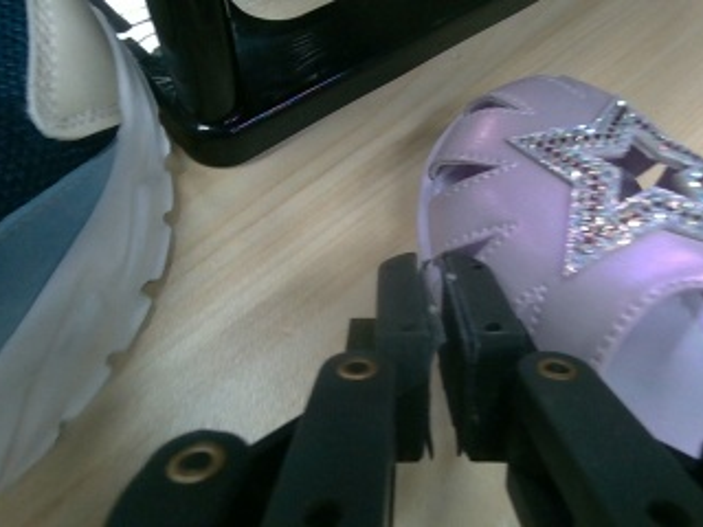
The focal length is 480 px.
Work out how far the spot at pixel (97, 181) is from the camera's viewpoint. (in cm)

10.1 cm

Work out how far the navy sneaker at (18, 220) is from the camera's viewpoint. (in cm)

8.4 cm

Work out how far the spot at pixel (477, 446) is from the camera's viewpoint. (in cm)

7.5 cm

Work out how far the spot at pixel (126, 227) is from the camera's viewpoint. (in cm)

10.9 cm

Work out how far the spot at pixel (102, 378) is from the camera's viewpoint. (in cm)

11.1 cm

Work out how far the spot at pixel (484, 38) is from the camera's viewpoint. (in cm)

17.1 cm

